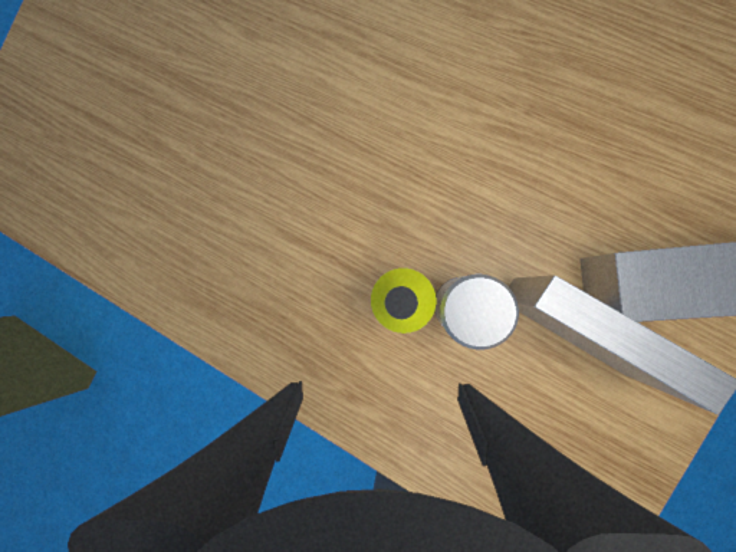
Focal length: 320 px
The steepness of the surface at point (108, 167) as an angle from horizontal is 0°.
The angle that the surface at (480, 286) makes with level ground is 1°.
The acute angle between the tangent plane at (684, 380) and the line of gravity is 90°.
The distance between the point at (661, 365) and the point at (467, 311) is 16.6 cm.
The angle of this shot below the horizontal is 82°.
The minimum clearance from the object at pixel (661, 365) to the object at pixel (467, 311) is 1.0 cm.
